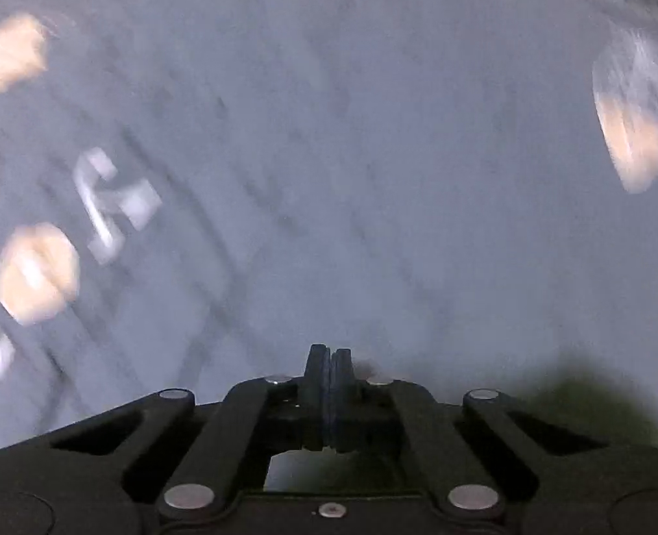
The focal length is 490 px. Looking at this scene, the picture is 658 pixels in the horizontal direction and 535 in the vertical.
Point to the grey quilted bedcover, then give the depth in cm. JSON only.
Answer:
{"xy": [320, 123], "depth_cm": 23.2}

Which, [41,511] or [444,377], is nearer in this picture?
[41,511]

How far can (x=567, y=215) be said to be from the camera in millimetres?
189

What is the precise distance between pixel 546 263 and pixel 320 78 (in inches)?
5.86

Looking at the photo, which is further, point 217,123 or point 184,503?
point 217,123

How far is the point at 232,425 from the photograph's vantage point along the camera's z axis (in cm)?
8.7

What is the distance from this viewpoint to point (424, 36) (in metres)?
0.246

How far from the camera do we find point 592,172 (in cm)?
19.4

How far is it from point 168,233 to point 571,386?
18.2 cm

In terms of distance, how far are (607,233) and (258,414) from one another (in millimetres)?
164

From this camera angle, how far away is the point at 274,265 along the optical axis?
202 mm

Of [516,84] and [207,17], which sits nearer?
[516,84]

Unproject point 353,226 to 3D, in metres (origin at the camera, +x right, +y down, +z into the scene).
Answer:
(0.011, -0.017, 0.205)

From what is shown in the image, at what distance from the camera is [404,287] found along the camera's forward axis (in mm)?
189

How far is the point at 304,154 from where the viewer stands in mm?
225

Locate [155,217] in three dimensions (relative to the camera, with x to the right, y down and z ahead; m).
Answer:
(-0.083, -0.023, 0.222)

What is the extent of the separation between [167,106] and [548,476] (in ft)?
0.854

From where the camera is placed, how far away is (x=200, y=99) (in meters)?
0.254
